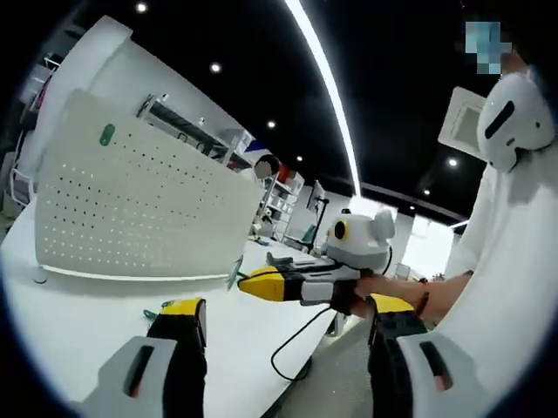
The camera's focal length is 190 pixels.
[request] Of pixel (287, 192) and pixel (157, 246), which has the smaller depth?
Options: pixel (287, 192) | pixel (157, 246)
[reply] pixel (157, 246)
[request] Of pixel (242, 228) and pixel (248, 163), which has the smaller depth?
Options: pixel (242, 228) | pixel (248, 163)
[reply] pixel (242, 228)
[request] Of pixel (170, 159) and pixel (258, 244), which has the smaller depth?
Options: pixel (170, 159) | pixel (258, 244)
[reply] pixel (170, 159)
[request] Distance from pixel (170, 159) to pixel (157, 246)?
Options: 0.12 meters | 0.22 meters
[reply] 0.22 meters
